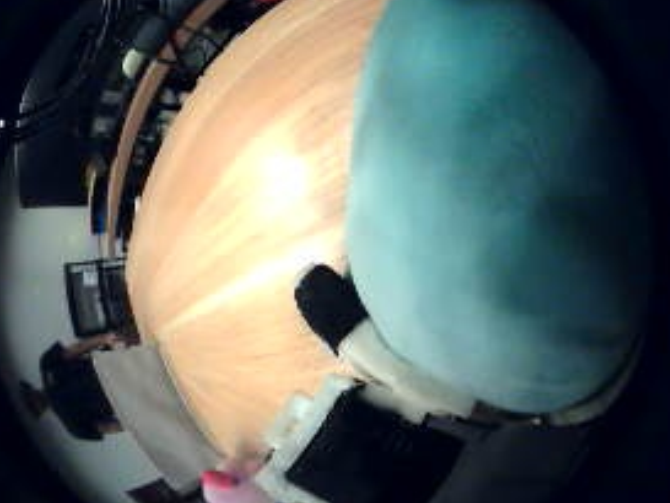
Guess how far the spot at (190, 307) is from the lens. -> Roughly 16.1 centimetres from the viewpoint.
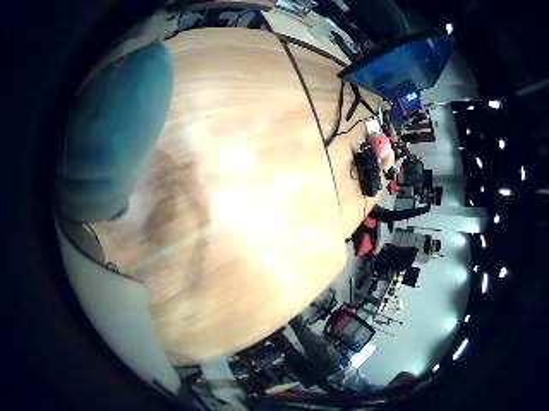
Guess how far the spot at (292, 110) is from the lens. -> Roughly 24.0 centimetres from the viewpoint.
